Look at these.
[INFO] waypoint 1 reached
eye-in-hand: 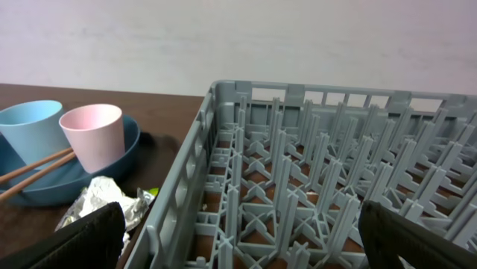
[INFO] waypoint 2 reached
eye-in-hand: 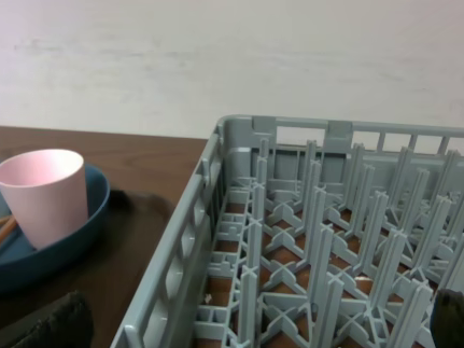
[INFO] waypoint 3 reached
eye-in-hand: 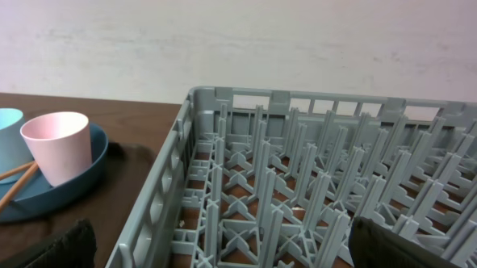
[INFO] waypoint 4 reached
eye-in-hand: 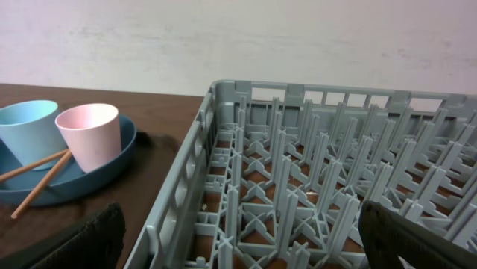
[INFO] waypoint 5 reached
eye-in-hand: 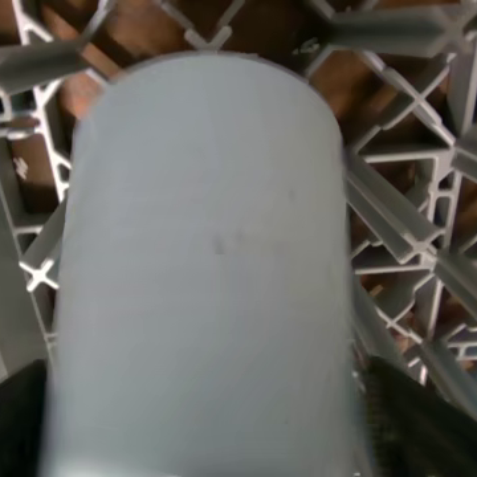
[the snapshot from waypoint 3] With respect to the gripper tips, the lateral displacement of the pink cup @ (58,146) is 0.18 metres left.
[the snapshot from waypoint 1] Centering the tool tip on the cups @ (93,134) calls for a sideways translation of 0.18 metres left.
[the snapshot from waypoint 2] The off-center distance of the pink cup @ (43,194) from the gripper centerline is 0.18 metres left.
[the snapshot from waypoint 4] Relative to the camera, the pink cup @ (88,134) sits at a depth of 0.29 metres.
